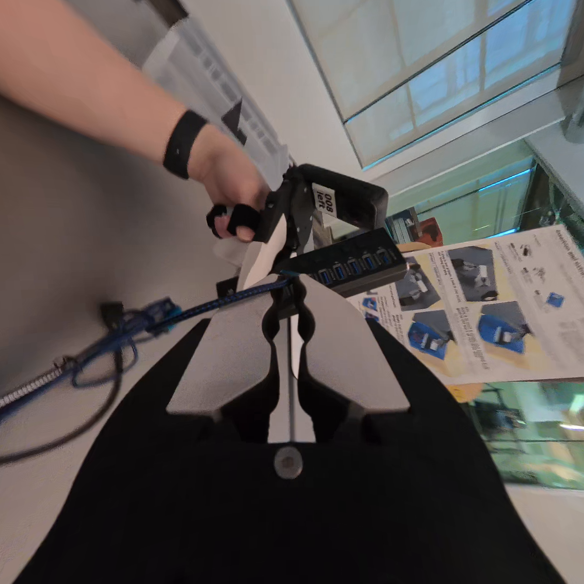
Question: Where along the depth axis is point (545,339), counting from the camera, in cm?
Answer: 41.0 cm, roughly.

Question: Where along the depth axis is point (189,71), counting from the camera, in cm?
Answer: 48.7 cm, roughly.

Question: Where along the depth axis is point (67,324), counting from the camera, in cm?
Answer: 23.6 cm, roughly.

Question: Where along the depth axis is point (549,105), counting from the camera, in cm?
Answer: 255.1 cm, roughly.

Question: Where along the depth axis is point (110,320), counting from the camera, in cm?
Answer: 26.3 cm, roughly.

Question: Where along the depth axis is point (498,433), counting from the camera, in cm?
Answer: 464.4 cm, roughly.

